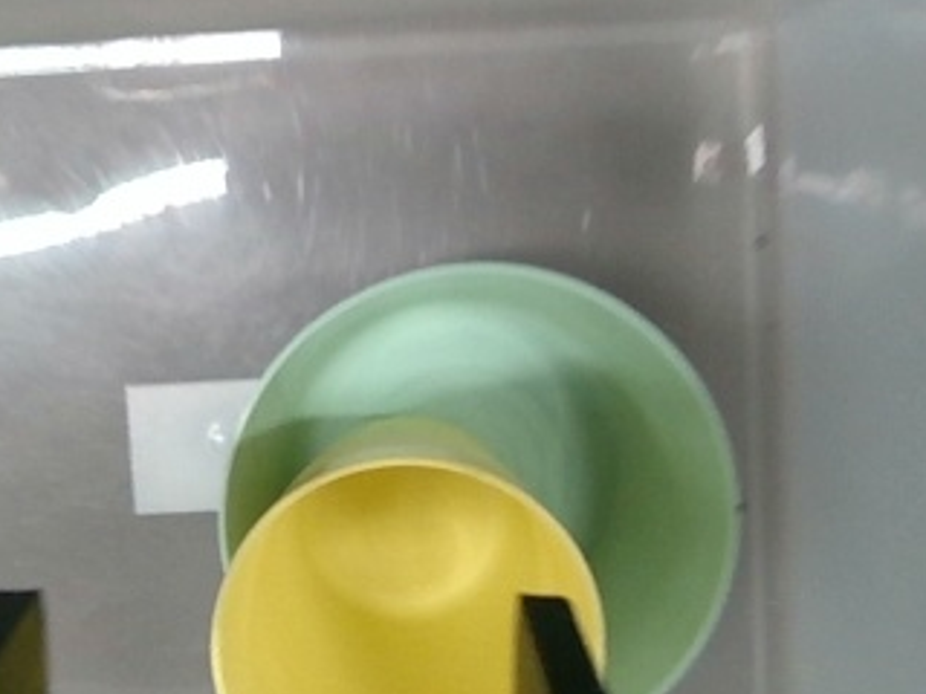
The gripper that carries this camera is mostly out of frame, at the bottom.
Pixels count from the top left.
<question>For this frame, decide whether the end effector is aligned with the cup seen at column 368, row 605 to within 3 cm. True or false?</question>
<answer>false</answer>
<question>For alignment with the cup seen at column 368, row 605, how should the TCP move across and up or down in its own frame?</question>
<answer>1.6 cm right, 4.0 cm down</answer>
